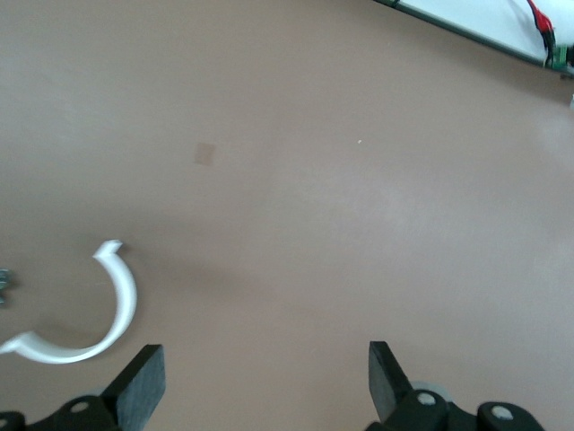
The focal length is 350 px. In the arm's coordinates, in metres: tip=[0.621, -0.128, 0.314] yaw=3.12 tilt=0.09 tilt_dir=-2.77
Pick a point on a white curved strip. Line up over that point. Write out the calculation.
White curved strip: at (27, 345)
Spot straight below the gripper: (263, 252)
Error right in the picture ≈ -0.310 m
Error up in the picture ≈ -0.111 m
Picture right, in the arm's axes = (cos(yaw), sin(yaw)) = (cos(3.12), sin(3.12)) = (-1.000, 0.022)
Picture up, in the arm's axes = (-sin(yaw), cos(yaw)) = (-0.022, -1.000)
Move = error right · picture right + error up · picture up = -0.310 · (-1.000, 0.022) + (-0.111) · (-0.022, -1.000) = (0.312, 0.104) m
Goal = tip + move = (0.621, -0.128) + (0.312, 0.104) = (0.933, -0.024) m
Length of the move = √(0.312² + 0.104²) = 0.329 m
Already lined up (within 0.02 m)? 0.329 ≥ 0.02, so no
